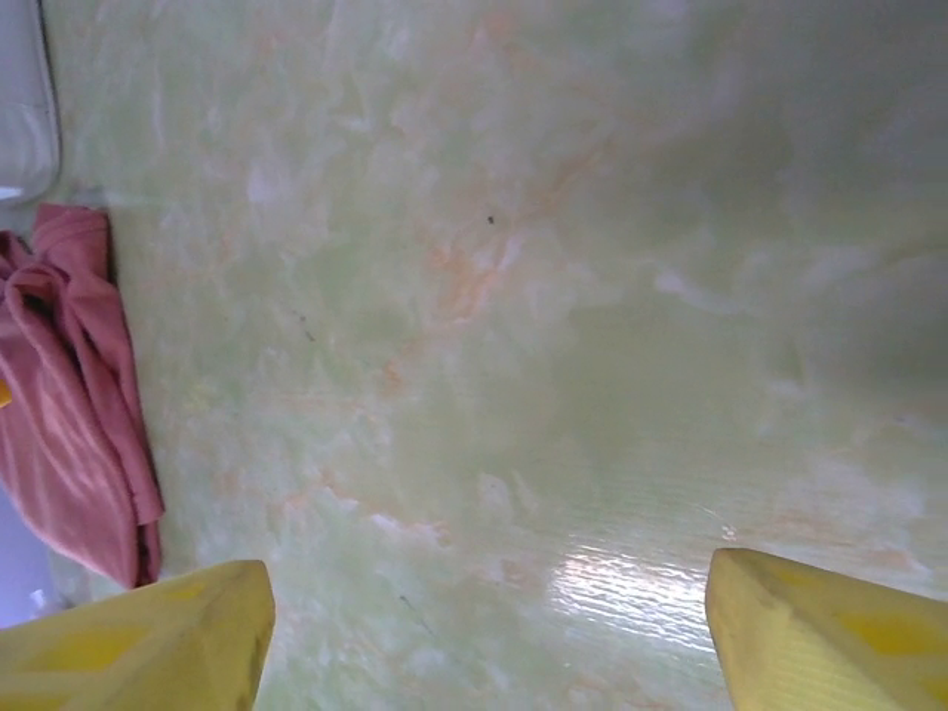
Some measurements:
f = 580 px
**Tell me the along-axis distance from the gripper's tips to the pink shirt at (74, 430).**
245 millimetres

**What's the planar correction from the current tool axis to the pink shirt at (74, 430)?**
262 millimetres to the left and 125 millimetres down

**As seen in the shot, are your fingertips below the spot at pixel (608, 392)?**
yes

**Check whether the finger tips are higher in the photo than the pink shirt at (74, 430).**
no

